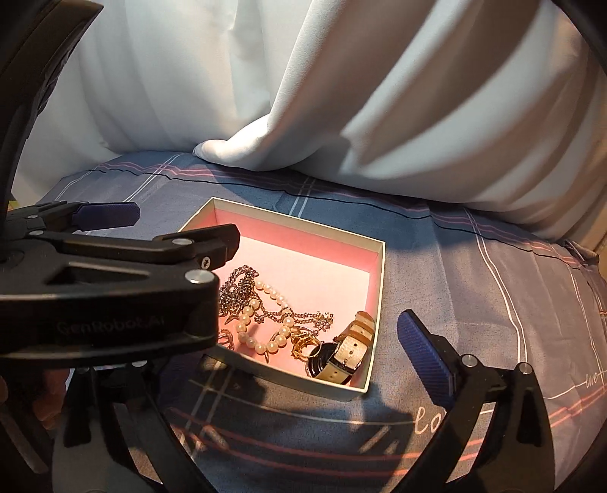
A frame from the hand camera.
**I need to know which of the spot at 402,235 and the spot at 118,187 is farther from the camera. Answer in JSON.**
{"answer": "spot at 118,187"}

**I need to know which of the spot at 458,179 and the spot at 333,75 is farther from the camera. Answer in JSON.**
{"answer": "spot at 458,179"}

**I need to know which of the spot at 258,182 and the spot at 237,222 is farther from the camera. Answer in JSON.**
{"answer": "spot at 258,182"}

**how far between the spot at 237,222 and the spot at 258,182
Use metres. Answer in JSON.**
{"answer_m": 0.126}

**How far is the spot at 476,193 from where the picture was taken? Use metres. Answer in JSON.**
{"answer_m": 0.298}

